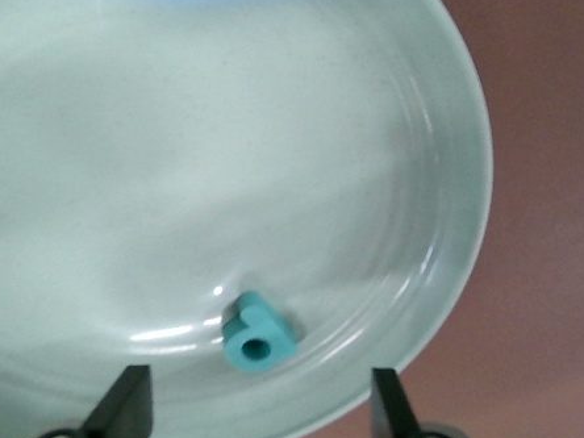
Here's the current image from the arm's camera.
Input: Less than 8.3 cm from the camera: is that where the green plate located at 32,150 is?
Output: No
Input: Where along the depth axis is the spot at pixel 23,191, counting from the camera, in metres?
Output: I'd say 0.148 m.
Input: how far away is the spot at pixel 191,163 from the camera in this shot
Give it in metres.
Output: Roughly 0.152 m from the viewpoint.
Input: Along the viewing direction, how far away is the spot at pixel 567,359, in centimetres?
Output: 24.1 cm.
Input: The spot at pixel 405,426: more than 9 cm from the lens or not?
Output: Yes
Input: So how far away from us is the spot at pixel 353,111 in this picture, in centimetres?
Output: It's about 14.9 cm away.
